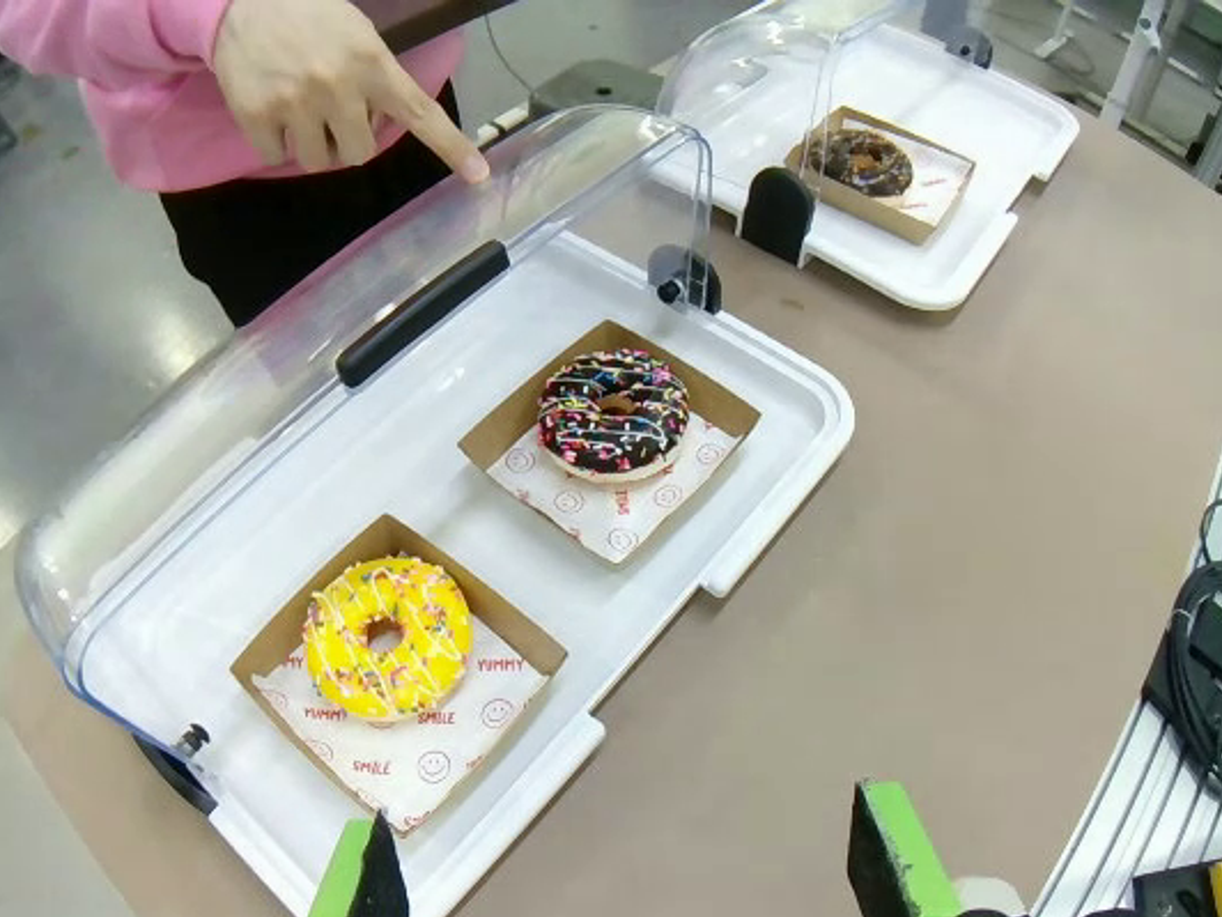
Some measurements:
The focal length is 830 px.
> If the image were wrongly displayed as its mirror image, which way would one look from the yellow donut near (x=410, y=596) to find the sprinkled donut near (x=614, y=407), right or left?
left
> If a wiper moved rightward across the whole photo, which would it pass later, the sprinkled donut near (x=614, y=407) or the yellow donut near (x=410, y=596)?
the sprinkled donut
